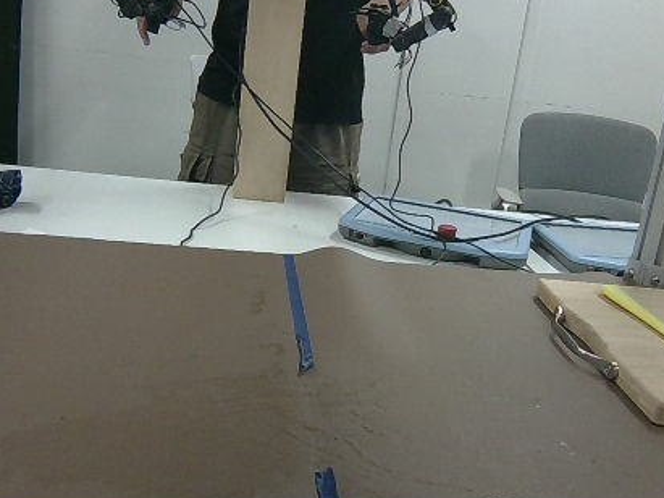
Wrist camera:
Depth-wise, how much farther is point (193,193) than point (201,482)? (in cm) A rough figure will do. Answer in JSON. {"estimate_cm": 94}
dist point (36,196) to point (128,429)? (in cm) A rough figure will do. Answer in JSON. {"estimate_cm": 86}
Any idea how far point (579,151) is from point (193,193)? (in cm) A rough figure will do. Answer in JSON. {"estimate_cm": 144}
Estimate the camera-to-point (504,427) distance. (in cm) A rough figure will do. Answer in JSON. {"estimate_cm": 47}
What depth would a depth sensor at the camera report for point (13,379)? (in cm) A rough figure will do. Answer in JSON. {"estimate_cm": 46}
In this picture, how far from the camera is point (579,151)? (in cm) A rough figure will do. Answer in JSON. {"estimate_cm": 233}
